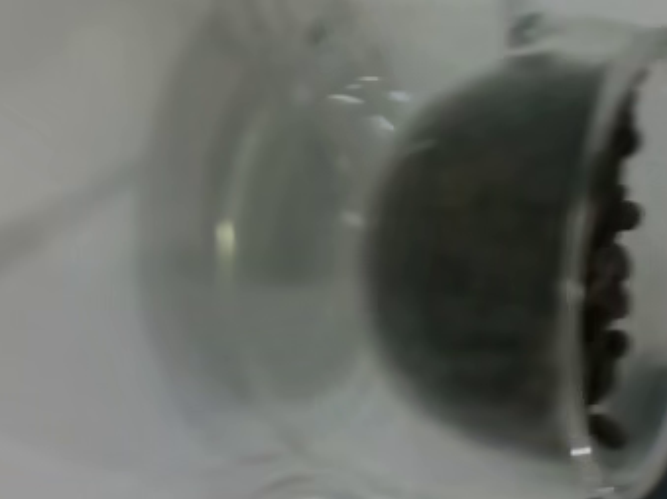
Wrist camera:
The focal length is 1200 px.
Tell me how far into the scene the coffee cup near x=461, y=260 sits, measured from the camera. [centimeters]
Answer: 20.3cm.
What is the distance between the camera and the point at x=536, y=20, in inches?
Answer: I'd estimate 14.2in.
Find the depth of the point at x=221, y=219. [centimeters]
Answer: 23.6cm.
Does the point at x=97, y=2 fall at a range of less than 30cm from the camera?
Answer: yes
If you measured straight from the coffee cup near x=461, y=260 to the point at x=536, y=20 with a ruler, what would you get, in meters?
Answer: About 0.178m.
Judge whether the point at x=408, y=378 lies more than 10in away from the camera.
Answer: no
